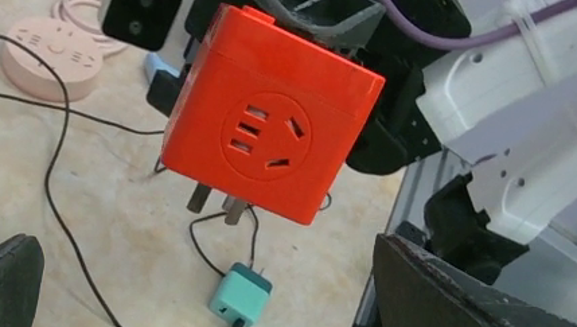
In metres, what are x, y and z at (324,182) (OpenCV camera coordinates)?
(0.012, 0.007, 0.209)

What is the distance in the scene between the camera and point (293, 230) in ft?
2.054

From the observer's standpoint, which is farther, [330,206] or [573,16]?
[330,206]

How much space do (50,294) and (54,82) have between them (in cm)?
22.2

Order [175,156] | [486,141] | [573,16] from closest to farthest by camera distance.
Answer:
[175,156] → [573,16] → [486,141]

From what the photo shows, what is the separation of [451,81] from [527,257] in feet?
1.551

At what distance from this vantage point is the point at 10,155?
0.502 m

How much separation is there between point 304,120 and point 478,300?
0.350 ft

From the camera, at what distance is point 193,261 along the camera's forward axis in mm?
530

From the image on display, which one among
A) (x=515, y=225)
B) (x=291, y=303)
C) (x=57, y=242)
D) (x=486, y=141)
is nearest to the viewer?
(x=57, y=242)

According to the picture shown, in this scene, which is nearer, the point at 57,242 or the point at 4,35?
the point at 57,242

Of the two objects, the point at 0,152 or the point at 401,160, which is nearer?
the point at 401,160

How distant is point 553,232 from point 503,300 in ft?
2.746

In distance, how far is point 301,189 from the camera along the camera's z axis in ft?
0.681

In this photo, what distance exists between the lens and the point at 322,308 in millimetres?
575

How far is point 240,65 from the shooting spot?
192 mm

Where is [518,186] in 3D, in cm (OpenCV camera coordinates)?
(18.7, 1.9, 50.8)

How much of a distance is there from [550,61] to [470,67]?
0.165ft

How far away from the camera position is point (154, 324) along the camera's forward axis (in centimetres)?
46.9

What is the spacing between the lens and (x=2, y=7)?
0.624 metres

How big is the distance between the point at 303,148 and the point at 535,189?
356 mm

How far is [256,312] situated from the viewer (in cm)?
50.0

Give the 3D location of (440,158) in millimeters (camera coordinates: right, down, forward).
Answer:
(214, -7, 875)
